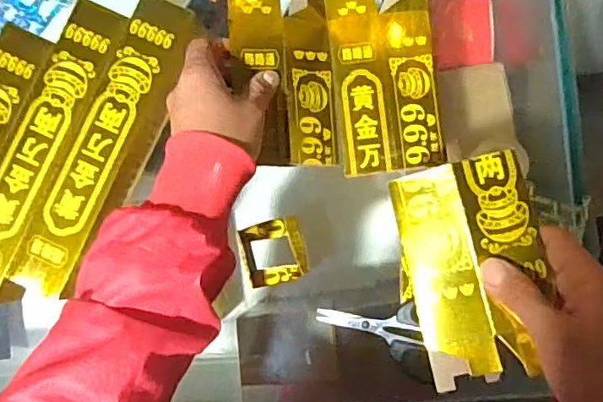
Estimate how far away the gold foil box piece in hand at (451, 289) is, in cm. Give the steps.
Edges: (449, 163), (495, 380)
True span: about 13.6 cm
Span in the image = sqrt((495 - 449)^2 + (380 - 163)^2) = 222 px
Focal length: about 550 px
Distance = focal length * true span / span in the image = 550 * 13.6 / 222 = 33.7 cm
